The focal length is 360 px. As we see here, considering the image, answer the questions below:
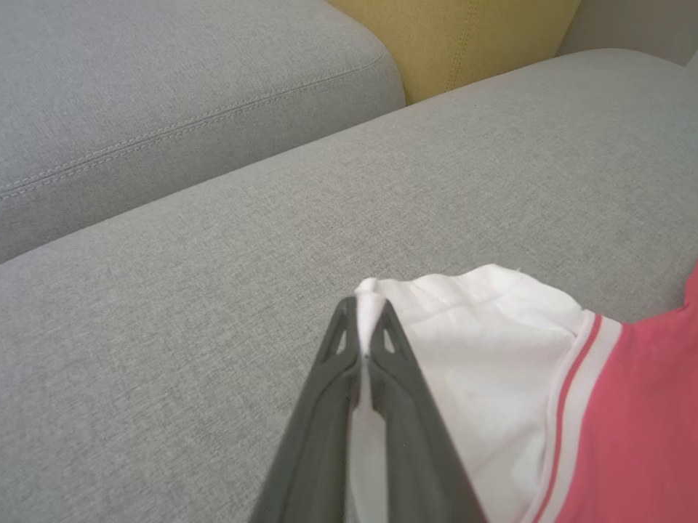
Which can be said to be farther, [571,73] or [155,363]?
[571,73]

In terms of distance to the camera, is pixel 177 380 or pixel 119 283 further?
pixel 119 283

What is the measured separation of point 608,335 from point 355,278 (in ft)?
0.396

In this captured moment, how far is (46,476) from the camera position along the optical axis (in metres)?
0.133

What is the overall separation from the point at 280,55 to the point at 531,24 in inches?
14.59

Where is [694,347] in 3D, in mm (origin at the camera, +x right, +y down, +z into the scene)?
(169, 42, 159)

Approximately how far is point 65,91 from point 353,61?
306 millimetres

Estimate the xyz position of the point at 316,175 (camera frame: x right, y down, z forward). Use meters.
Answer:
(-0.023, -0.061, 0.255)

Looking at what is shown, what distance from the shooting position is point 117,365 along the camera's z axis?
6.38 inches

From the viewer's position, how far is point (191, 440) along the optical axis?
14.2 cm

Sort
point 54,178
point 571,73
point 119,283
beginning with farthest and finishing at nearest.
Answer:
point 571,73 > point 54,178 > point 119,283

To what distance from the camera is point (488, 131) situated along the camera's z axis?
0.956ft

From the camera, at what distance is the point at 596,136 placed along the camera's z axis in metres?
0.289

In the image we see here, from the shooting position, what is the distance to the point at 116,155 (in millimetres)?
328

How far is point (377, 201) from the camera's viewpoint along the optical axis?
0.233 metres

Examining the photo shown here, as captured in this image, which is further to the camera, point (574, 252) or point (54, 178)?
point (54, 178)

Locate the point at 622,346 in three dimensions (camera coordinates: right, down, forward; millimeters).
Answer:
(120, 37, 147)

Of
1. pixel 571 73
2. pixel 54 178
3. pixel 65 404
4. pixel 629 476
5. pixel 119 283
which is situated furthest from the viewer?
pixel 571 73

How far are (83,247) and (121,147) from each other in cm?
15.3

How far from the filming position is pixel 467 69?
50.6cm

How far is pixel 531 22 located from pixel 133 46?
515 mm

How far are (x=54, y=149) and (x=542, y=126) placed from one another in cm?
42.0

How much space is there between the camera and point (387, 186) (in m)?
0.244
